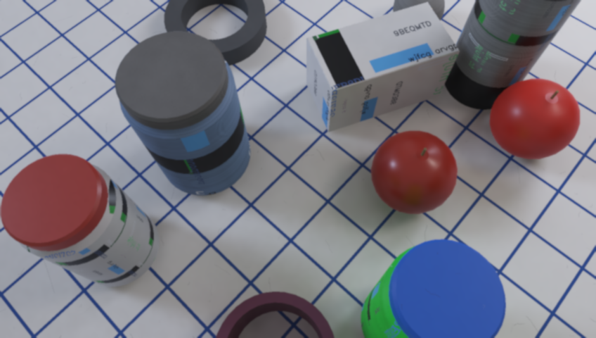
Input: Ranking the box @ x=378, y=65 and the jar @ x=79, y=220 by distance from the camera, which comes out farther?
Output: The box
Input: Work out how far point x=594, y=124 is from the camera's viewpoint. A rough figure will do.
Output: 46 cm
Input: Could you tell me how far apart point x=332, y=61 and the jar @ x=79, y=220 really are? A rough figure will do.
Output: 25 cm
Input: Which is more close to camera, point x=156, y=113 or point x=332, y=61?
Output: Point x=156, y=113
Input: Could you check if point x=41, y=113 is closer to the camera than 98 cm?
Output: Yes
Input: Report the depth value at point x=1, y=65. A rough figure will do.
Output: 51 cm
